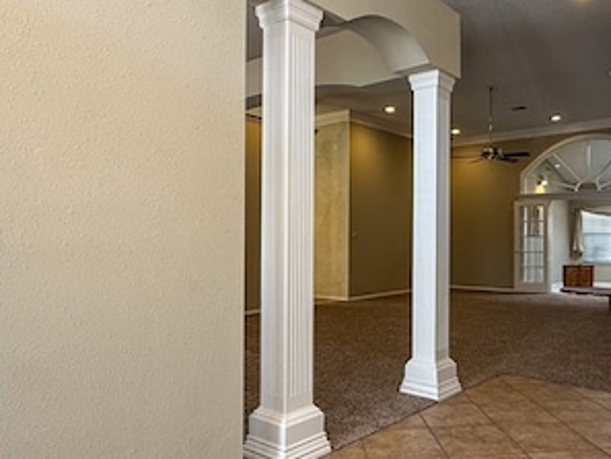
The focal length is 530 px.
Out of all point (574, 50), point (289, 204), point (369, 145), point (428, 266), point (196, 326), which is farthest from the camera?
point (369, 145)

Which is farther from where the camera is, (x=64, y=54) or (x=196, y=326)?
(x=196, y=326)

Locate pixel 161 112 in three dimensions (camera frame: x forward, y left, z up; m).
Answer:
(2.08, 0.52, 0.44)

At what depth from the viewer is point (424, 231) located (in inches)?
146

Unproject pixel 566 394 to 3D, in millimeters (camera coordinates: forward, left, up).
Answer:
(3555, -1892, -1180)

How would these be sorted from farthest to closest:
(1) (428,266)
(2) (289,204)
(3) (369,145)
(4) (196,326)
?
(3) (369,145) → (1) (428,266) → (2) (289,204) → (4) (196,326)

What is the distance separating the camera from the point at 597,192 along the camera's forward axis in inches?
395

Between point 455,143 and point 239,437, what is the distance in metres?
10.0

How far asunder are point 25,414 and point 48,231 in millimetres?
568

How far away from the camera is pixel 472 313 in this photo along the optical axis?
7.69 meters

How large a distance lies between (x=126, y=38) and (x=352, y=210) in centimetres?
747

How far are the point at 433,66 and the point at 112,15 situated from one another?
237 centimetres

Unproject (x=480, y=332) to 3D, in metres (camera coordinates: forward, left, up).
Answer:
(6.14, -2.15, -1.24)

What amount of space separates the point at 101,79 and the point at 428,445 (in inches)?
91.1

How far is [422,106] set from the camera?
12.5 feet

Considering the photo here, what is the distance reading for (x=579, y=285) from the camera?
1146 cm

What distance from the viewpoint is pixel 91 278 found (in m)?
1.90

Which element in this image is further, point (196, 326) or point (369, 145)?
point (369, 145)

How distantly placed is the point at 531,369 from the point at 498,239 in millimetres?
6974

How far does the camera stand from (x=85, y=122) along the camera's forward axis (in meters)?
1.88

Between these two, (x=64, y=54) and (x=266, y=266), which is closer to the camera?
(x=64, y=54)

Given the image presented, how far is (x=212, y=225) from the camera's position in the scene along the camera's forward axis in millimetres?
2253

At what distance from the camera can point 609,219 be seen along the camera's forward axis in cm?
1336
